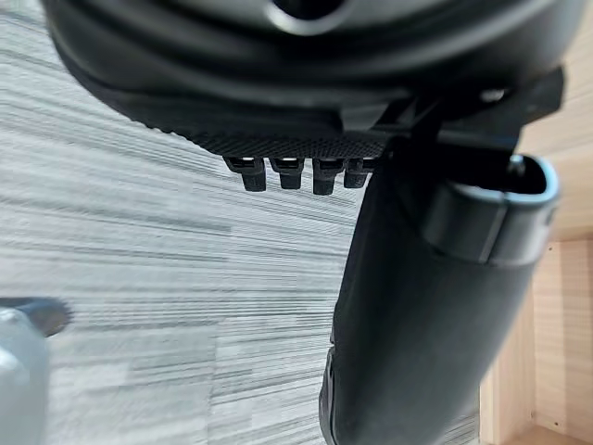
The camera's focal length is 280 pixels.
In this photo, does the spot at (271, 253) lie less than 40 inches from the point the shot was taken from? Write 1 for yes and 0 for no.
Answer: 1
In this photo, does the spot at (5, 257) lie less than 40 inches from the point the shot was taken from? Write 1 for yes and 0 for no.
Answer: 1
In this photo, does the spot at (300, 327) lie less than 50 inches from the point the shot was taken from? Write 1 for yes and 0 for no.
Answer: 1
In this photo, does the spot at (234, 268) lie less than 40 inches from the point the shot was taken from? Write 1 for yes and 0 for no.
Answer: 1
